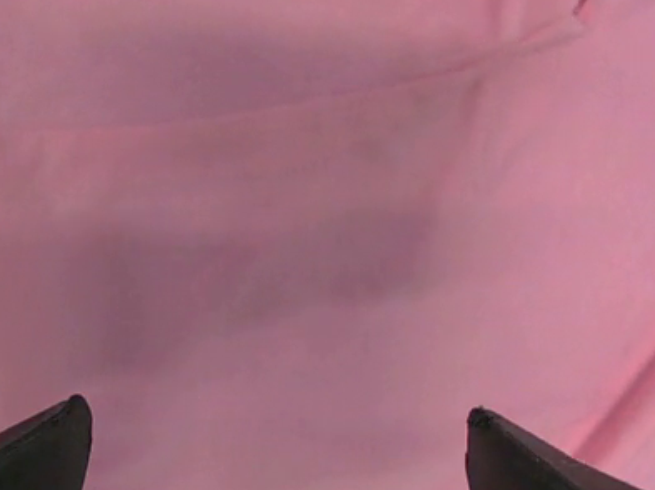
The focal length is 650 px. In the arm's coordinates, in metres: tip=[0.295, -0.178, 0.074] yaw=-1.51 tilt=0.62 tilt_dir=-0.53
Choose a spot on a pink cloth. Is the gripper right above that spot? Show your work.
Pink cloth: pixel (295, 200)
Spot straight below the gripper: (208, 326)
Offset right in the image ~ 0.027 m
Offset up in the image ~ 0.037 m
Image right, in the arm's axes = (cos(yaw), sin(yaw)) = (cos(-1.51), sin(-1.51)) = (0.061, -0.998)
Image up, in the arm's axes = (-sin(yaw), cos(yaw)) = (0.998, 0.061)
Move = offset right * image right + offset up * image up = 0.027 * (0.061, -0.998) + 0.037 * (0.998, 0.061) = (0.039, -0.025) m
Goal = tip + move = (0.295, -0.178) + (0.039, -0.025) = (0.334, -0.203) m
Distance to move = sqrt(0.039**2 + (-0.025)**2) = 0.046 m
Lined up (within 0.02 m)? 0.046 >= 0.02, so no
